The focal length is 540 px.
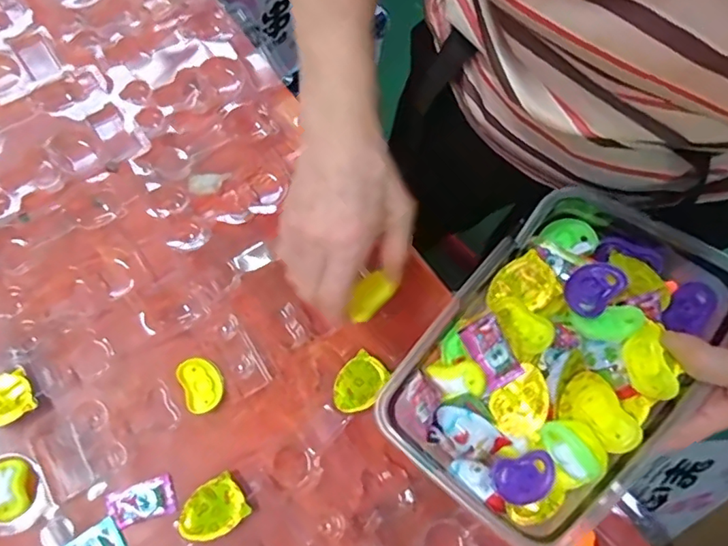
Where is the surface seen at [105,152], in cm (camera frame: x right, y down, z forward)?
(-25.5, -11.9, 51.2)

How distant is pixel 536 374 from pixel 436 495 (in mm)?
134

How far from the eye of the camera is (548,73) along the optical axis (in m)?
0.329

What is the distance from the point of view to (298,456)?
0.451m

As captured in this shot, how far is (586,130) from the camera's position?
327mm

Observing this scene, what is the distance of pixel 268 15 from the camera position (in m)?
0.920

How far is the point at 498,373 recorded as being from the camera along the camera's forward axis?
40.0 centimetres

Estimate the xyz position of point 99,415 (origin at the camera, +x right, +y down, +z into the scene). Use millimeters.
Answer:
(-220, 118, 431)

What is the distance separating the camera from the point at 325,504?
1.428 feet

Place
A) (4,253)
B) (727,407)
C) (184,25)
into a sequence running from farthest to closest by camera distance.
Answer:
1. (184,25)
2. (4,253)
3. (727,407)

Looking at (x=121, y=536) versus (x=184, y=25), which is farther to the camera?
(x=184, y=25)

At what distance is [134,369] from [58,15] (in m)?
0.401

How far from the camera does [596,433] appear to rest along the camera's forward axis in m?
0.376

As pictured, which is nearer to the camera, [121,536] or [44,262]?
[121,536]

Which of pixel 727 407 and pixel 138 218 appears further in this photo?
pixel 138 218

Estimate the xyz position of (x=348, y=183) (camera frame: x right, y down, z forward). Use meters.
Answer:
(-0.011, -0.058, 0.347)

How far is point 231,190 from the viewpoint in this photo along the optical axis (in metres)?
0.528

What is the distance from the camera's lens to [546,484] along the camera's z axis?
375 mm

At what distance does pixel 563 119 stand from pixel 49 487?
0.462 meters

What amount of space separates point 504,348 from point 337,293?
13.4 cm

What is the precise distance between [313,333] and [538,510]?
0.224 metres

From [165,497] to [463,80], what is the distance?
1.336 feet

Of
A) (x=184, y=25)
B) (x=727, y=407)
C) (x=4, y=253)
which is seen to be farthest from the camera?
(x=184, y=25)
